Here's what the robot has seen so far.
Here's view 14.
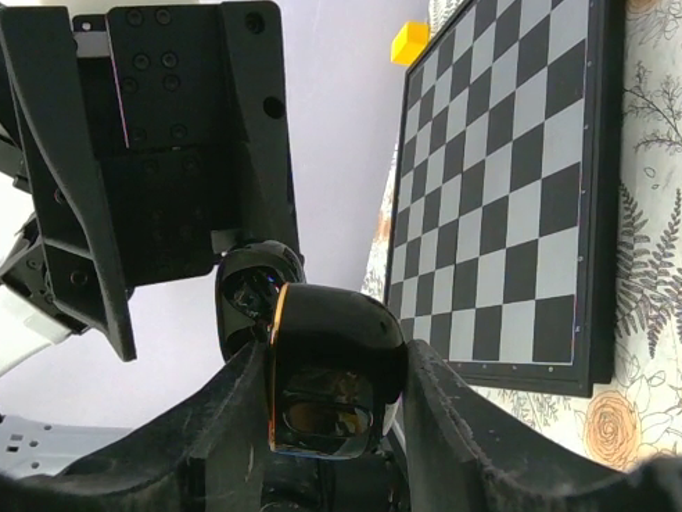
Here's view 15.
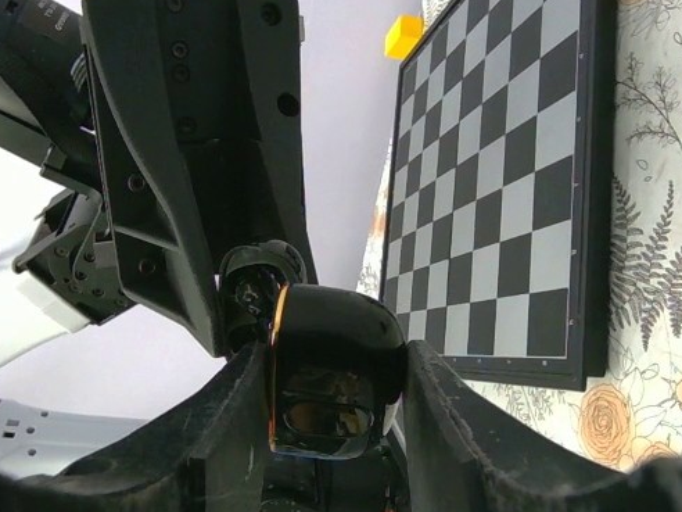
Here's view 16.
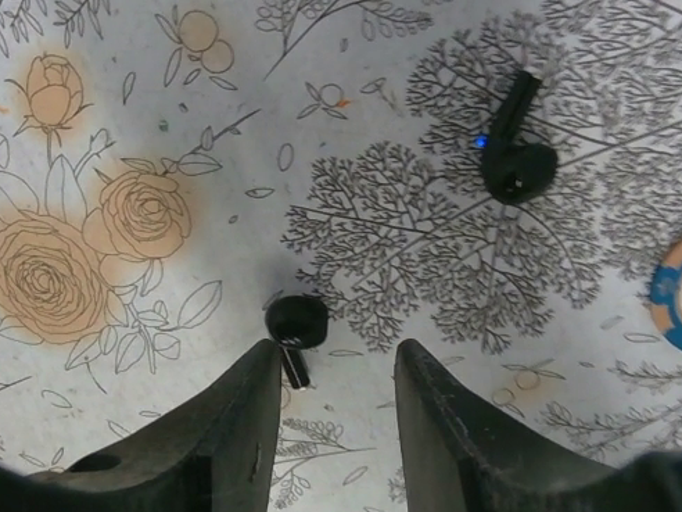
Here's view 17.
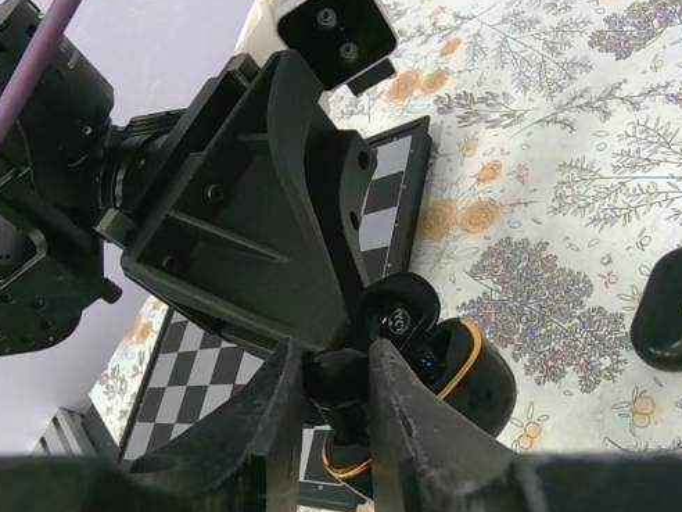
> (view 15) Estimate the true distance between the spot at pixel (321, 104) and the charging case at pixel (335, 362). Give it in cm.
62.4 cm
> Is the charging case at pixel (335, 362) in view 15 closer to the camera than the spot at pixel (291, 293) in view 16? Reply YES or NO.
YES
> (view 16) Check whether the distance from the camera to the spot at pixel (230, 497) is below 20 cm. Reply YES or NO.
YES
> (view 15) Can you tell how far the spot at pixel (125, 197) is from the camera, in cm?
20.5 cm
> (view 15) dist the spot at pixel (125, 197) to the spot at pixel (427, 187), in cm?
34.0 cm
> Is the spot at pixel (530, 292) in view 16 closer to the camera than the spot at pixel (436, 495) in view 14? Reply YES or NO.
NO
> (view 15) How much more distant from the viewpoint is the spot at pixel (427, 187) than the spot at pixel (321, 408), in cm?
37.7 cm
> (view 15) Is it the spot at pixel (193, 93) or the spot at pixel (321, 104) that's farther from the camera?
the spot at pixel (321, 104)
